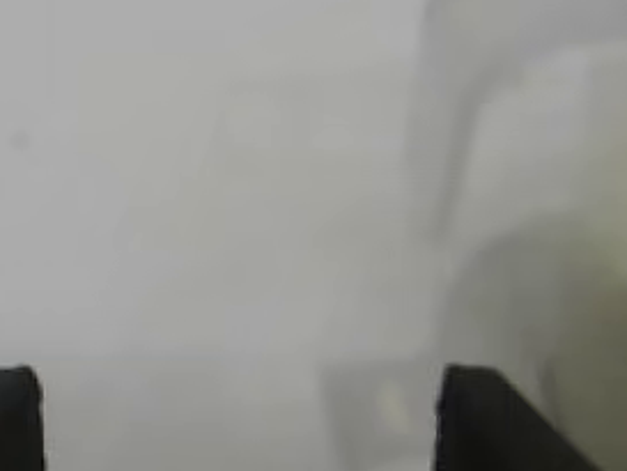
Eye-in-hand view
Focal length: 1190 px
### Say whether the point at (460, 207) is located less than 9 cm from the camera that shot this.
no

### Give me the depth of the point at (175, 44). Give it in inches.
9.0 in

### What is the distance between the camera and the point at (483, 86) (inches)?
8.7 in

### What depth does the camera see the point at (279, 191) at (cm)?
19.9 cm

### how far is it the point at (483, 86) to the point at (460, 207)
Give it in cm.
3.3 cm

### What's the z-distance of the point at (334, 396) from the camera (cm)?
17.0 cm

